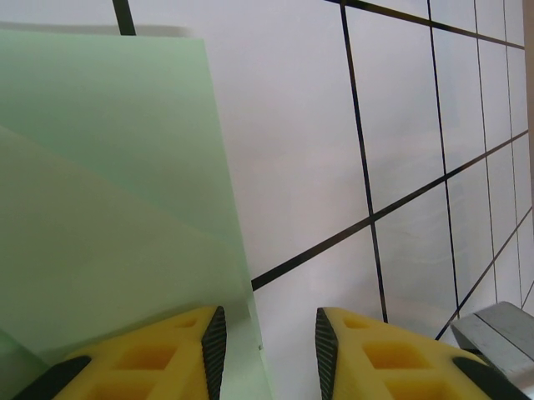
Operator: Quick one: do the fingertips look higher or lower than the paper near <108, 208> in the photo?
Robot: lower
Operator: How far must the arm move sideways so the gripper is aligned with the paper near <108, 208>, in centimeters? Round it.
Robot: 4 cm left
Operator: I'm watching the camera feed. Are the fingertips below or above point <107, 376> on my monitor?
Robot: above
